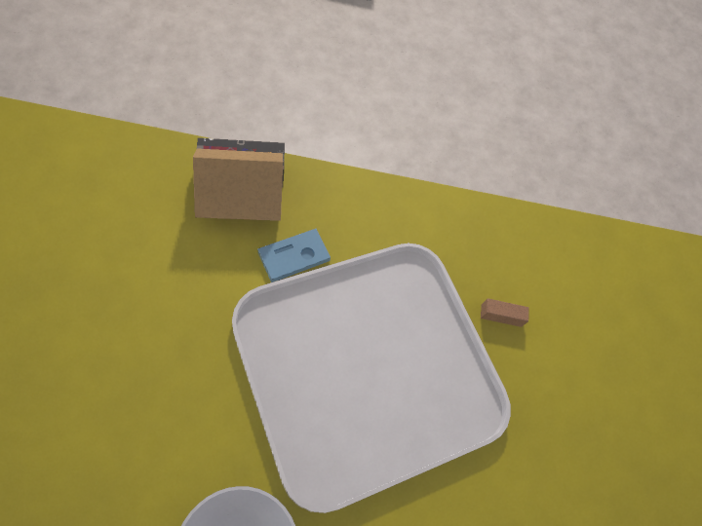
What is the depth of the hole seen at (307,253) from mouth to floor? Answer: 0.005 metres
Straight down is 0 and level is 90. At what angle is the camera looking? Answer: 27 degrees
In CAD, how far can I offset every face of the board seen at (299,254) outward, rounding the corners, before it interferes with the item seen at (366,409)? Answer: 0.007 metres
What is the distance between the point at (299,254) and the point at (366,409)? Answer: 0.204 metres
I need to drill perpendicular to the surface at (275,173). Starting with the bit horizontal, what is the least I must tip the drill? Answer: 39 degrees
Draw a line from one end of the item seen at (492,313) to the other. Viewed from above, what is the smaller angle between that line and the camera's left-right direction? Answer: 9 degrees
